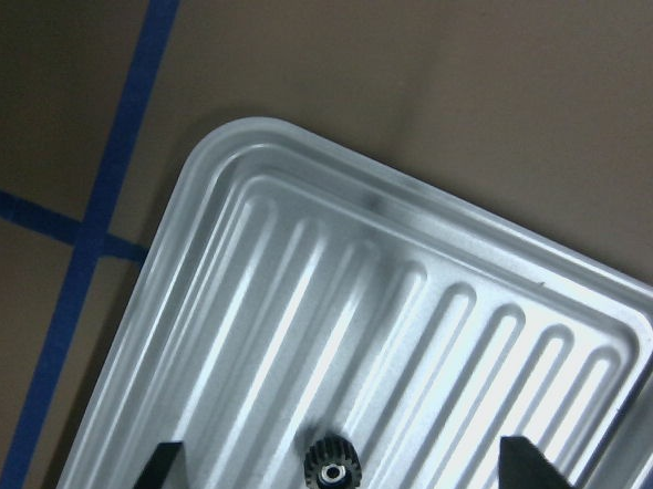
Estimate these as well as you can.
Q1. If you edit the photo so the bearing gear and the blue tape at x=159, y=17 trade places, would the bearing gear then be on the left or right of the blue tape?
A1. left

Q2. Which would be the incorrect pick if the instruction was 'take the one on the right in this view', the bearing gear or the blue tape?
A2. the blue tape

